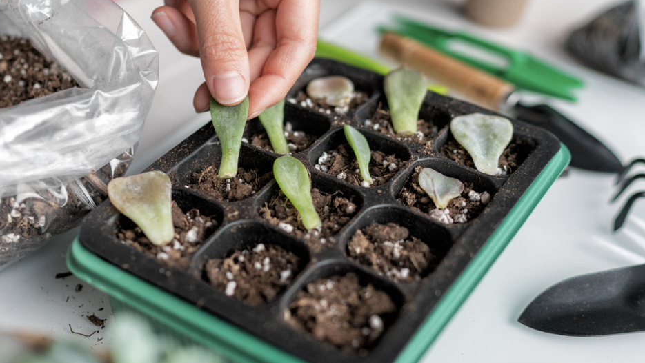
* **measured depth of the black trowel blade seen at (606, 305):** 35 centimetres
* **the wooden trowel handle seen at (448, 70) depth value:** 49 centimetres
* **the black plastic seed tray seen at (335, 253) depth:** 31 centimetres
* **the surface at (162, 307) depth (from camera):** 29 centimetres
